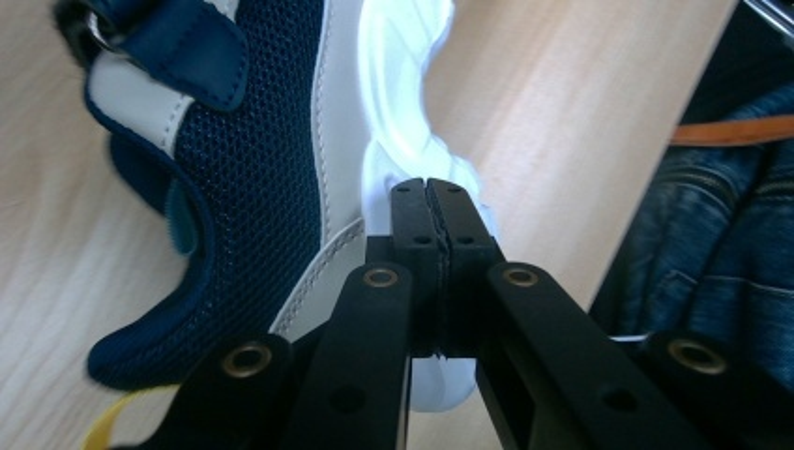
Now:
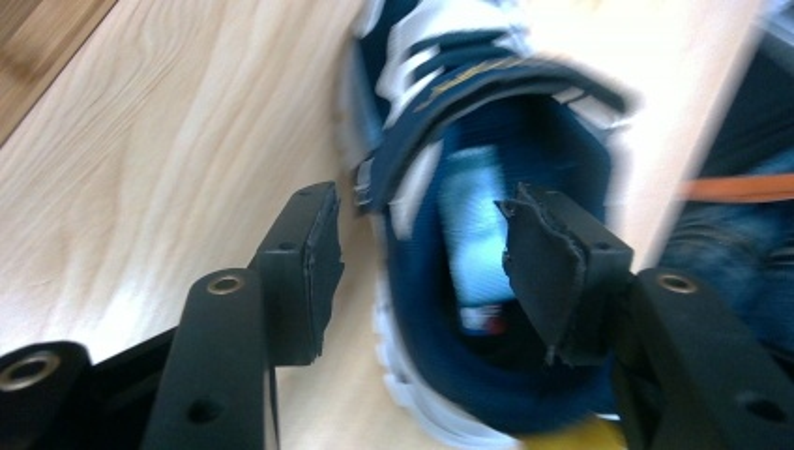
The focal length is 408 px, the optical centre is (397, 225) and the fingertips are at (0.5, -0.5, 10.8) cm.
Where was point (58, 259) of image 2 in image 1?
[30, 180]
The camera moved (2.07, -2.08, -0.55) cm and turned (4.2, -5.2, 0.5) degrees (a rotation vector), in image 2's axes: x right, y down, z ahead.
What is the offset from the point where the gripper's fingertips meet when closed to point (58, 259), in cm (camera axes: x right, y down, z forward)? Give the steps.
Same point in image 1: (30, 180)
Lens distortion: small
Without the rotation = (30, 180) rotated by (-4.2, 5.2, -0.5) degrees = (93, 215)
Shift in y = 215 - 259 = -44 px
Pixels from centre = 215 - 225 = -10 px
Depth = (focal length * move down - pixels from centre * move ahead) / shift = (408 * (-2.08) - (-10) * (-0.55)) / (-44) = (-848.64 - 5.5) / (-44) = -854.14 / (-44) = 19.4 cm
Right of the camera ~ -16.3 cm
Down from the camera ~ 1.7 cm
Offset = (right, down, depth) - fingertips = (-16.3, 1.7, 19.4) - (0.5, -0.5, 10.8) = (-16.8, 2.2, 8.6) cm
Is that point where the fingertips would close? no
